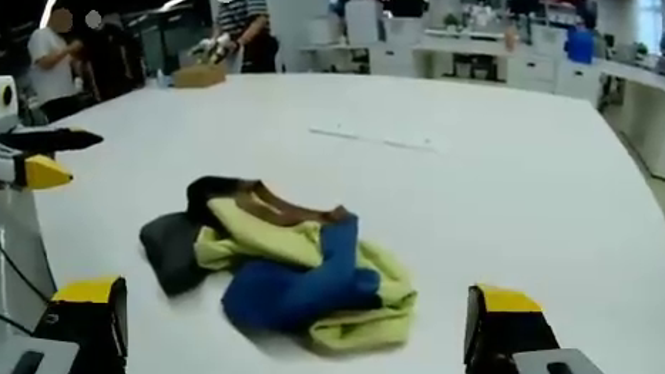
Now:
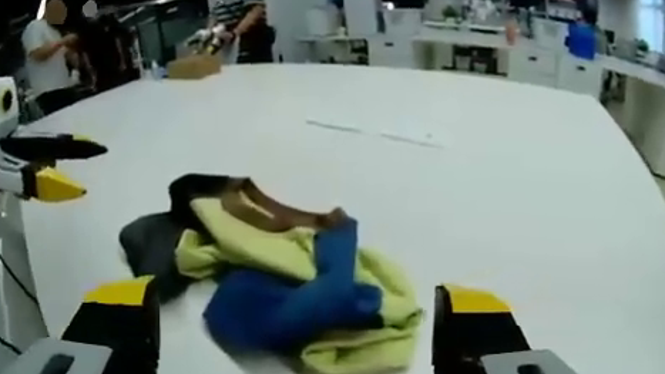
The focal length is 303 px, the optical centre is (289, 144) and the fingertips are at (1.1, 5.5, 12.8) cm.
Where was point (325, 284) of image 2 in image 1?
[329, 270]
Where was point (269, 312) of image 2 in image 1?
[281, 295]
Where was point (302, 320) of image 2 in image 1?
[310, 302]
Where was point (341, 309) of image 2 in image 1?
[343, 290]
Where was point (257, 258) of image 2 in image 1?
[269, 249]
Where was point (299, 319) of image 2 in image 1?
[307, 301]
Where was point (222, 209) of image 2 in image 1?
[237, 208]
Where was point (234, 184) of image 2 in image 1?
[245, 185]
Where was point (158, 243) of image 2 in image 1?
[177, 240]
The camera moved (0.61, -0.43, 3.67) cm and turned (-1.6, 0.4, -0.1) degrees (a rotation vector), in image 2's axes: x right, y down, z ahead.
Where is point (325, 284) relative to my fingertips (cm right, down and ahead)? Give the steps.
Match in image 1: (329, 270)
Lens distortion: too large to triangulate
Estimated depth ≈ 20.1 cm
Right of the camera ≈ 2.6 cm
Down from the camera ≈ 10.1 cm
Offset = (right, down, depth) − fingertips = (2.6, 10.1, 20.1) − (1.1, 5.5, 12.8) = (1.5, 4.6, 7.3) cm
Between the fingers? no
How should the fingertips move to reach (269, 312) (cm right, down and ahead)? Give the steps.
Match in image 1: (281, 295)
Lens distortion: too large to triangulate
Estimated depth ≈ 19.8 cm
Right of the camera ≈ -1.4 cm
Down from the camera ≈ 12.3 cm
Offset = (right, down, depth) − fingertips = (-1.4, 12.3, 19.8) − (1.1, 5.5, 12.8) = (-2.5, 6.8, 7.0) cm
Between the fingers? no
